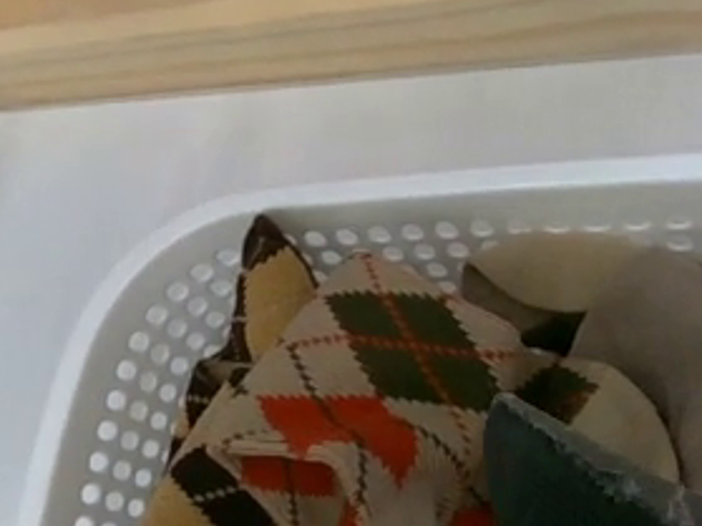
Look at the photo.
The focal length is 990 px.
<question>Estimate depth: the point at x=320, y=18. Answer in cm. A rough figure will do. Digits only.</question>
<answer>41</answer>
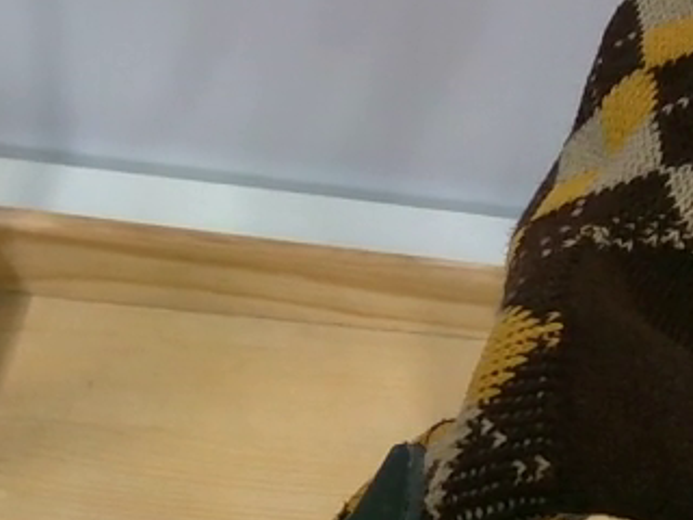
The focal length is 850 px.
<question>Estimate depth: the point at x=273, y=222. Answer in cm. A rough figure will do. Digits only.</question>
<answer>57</answer>
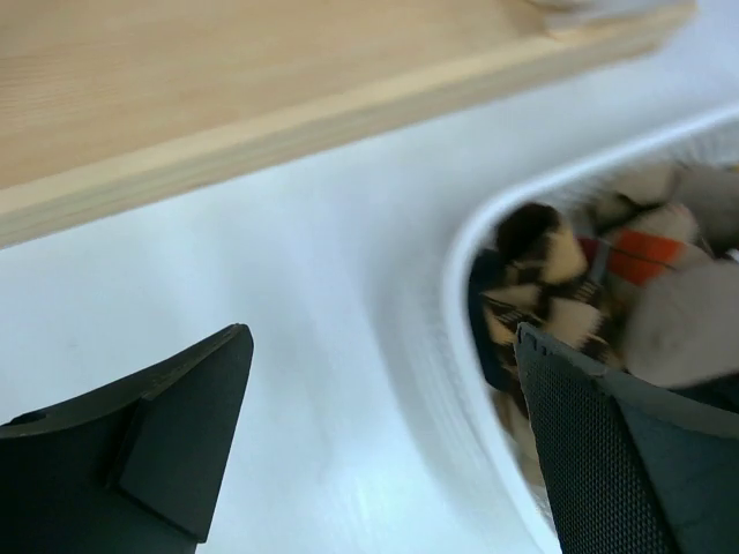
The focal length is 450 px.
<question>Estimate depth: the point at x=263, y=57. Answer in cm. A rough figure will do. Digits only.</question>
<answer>35</answer>
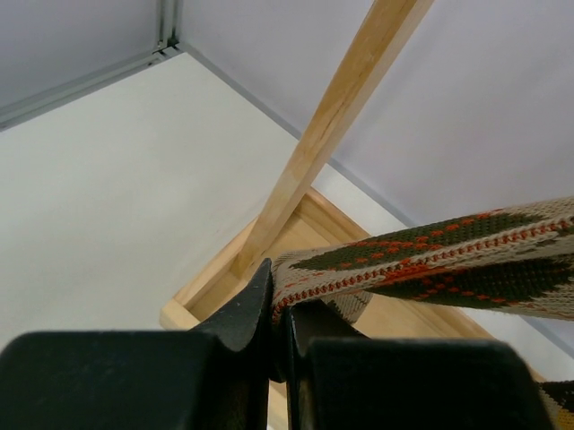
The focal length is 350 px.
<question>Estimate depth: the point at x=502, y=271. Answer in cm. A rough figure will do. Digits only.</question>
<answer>9</answer>
